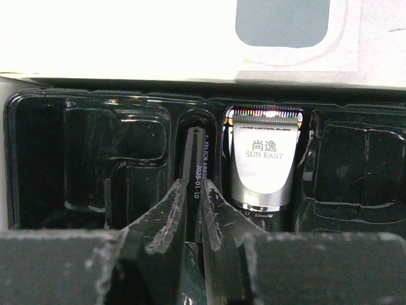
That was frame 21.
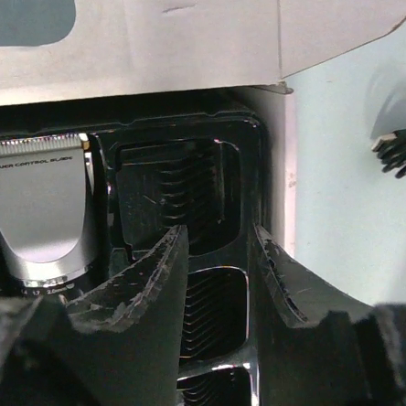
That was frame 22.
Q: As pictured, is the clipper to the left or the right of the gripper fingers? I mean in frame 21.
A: right
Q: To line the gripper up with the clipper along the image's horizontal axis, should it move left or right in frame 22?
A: left
